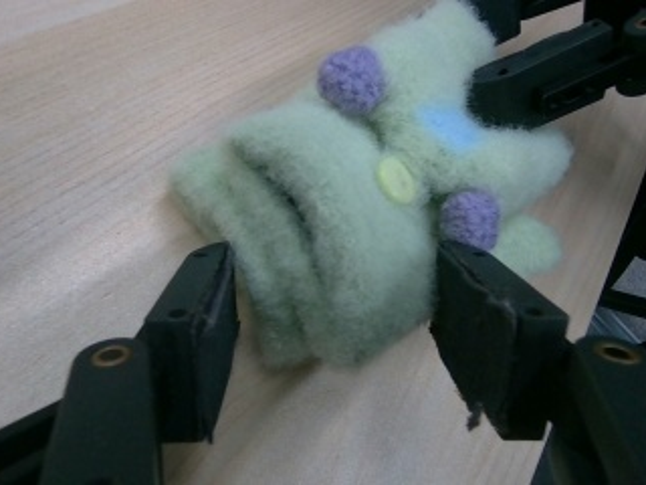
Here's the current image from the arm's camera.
### What's the camera depth reading for the point at (x=376, y=110) (cm)? Answer in a sentence.
I'd estimate 11.3 centimeters.

### What's the camera's distance to the point at (x=499, y=267) (cm)? Tell me briefly.
Around 8.1 centimeters.

### the depth at the point at (x=17, y=43) (cm)? Tell me briefly.
Depth: 11.1 centimeters.

### what is distance between the point at (x=499, y=267) and the point at (x=17, y=43)
Give it in cm. Tell me briefly.
About 13.0 centimeters.

### Estimate depth: the point at (x=487, y=314). Give it in cm. Tell me briefly.
Approximately 7.3 centimeters.

### Any idea how far the point at (x=562, y=102) is from the point at (x=590, y=294) (cm)? Tell me briefly.
~8.9 centimeters

